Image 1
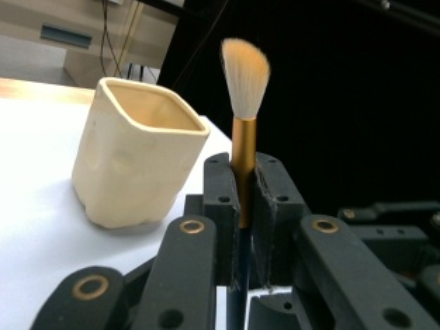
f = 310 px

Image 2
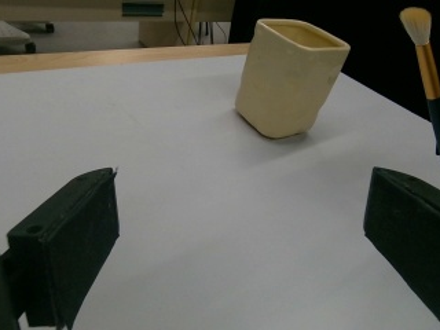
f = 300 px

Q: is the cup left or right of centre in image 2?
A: right
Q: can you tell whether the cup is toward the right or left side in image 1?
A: left
